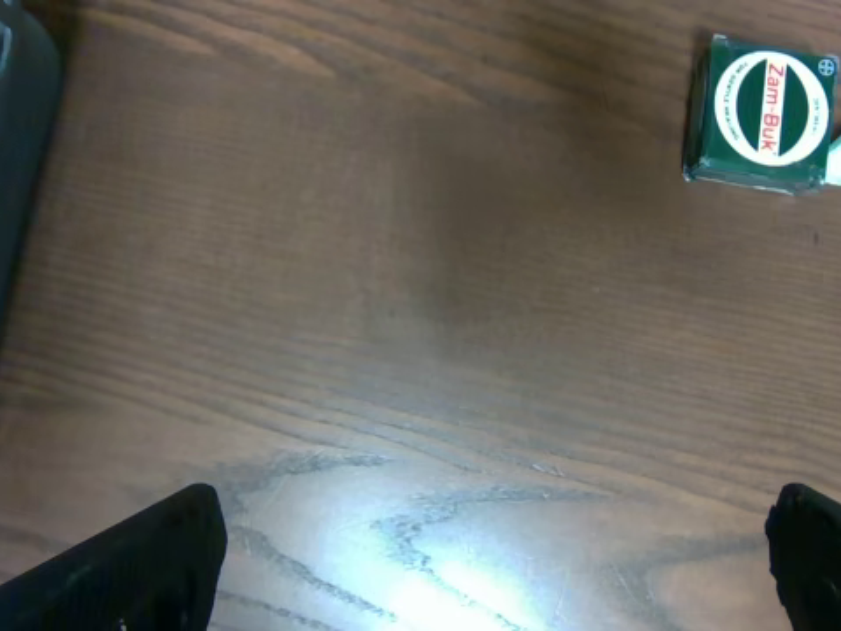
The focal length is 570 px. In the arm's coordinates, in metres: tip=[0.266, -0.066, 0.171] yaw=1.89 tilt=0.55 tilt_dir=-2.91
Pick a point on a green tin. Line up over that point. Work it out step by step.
Green tin: at (761, 95)
Spot straight below the gripper: (468, 420)
Gap right in the picture ≈ 0.134 m
Gap up in the picture ≈ 0.154 m
Picture right, in the arm's axes = (cos(yaw), sin(yaw)) = (cos(1.89), sin(1.89)) = (-0.314, 0.949)
Picture up, in the arm's axes = (-sin(yaw), cos(yaw)) = (-0.949, -0.314)
Move = gap right * picture right + gap up * picture up = 0.134 * (-0.314, 0.949) + 0.154 * (-0.949, -0.314) = (-0.188, 0.079) m
Goal = tip + move = (0.266, -0.066) + (-0.188, 0.079) = (0.078, 0.013) m
Distance to move = sqrt((-0.188)^2 + 0.079^2) = 0.204 m
Lined up before the move (within 0.02 m)? 0.204 >= 0.02, so no
